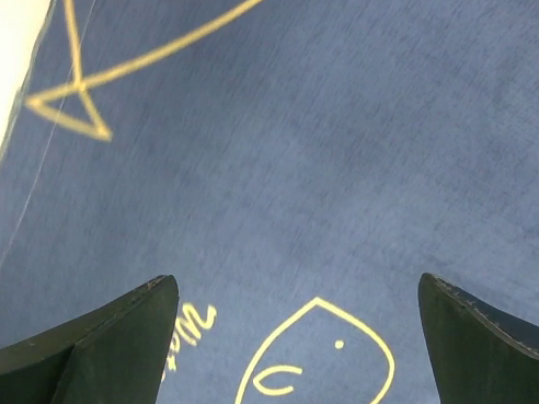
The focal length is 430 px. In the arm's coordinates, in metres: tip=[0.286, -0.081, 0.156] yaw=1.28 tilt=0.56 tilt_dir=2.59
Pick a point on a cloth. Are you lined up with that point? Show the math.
Cloth: pixel (355, 165)
Spot straight below the gripper: (264, 192)
Offset right in the image ≈ 0.059 m
Offset up in the image ≈ 0.016 m
Image right, in the arm's axes = (cos(yaw), sin(yaw)) = (cos(1.28), sin(1.28)) = (0.287, 0.958)
Image up, in the arm's axes = (-sin(yaw), cos(yaw)) = (-0.958, 0.287)
Move = offset right × image right + offset up × image up = 0.059 × (0.287, 0.958) + 0.016 × (-0.958, 0.287) = (0.002, 0.061) m
Target = tip + move = (0.286, -0.081) + (0.002, 0.061) = (0.288, -0.020) m
Length of the move = √(0.002² + 0.061²) = 0.061 m
Lined up (within 0.02 m)? 0.061 ≥ 0.02, so no
